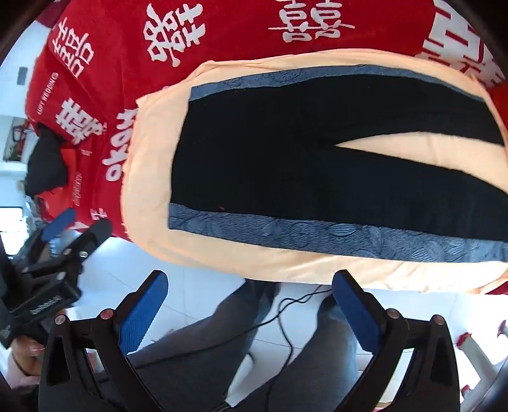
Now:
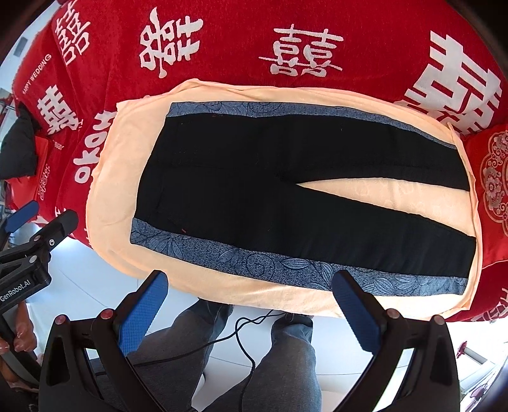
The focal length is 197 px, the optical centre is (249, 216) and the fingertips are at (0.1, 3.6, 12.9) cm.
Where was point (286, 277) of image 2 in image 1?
[333, 245]
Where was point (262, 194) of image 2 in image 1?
[299, 160]
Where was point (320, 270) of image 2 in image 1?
[369, 235]
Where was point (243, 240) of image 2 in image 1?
[284, 210]
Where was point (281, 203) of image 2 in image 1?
[320, 167]
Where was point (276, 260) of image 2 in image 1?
[321, 228]
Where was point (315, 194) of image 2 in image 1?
[353, 153]
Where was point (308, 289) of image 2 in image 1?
[357, 258]
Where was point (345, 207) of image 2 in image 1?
[386, 165]
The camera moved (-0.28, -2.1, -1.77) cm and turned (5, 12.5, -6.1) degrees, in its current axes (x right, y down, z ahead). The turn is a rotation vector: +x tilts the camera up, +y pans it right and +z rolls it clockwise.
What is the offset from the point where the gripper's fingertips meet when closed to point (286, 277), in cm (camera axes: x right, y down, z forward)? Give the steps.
Match in image 1: (333, 245)
Lens distortion: small
With the camera's turn undone = (333, 245) rotated by (-5, -12.5, 6.1) degrees = (283, 267)
Shift in y = 267 - 277 = -10 px
Pixels from centre = 267 - 216 = 51 px
Depth = (focal length × move down - pixels from centre × move ahead) / shift = (197 × (-2.1) - 51 × (-1.77)) / (-10) = (-413.7 - (-90.27)) / (-10) = -323.43 / (-10) = 32.3 cm
Right of the camera ≈ 6.5 cm
Down from the camera ≈ 10.5 cm
From the fingertips = (right, down, depth) - fingertips = (6.5, 10.5, 32.3) - (0.1, 3.6, 12.9) = (6.4, 6.9, 19.4) cm
Between the fingers? no
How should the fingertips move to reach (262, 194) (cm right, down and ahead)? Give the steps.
Match in image 1: (299, 160)
Lens distortion: too large to triangulate
Depth ≈ 34.4 cm
Right of the camera = (x - centre x) × depth / focal length = (262 - 249) × 34.4 / 197 = 2.3 cm
Down from the camera = (y - centre y) × depth / focal length = (194 - 216) × 34.4 / 197 = -3.8 cm
From the fingertips = (right, down, depth) - fingertips = (2.3, -3.8, 34.4) - (0.1, 3.6, 12.9) = (2.2, -7.4, 21.5) cm
Between the fingers? no
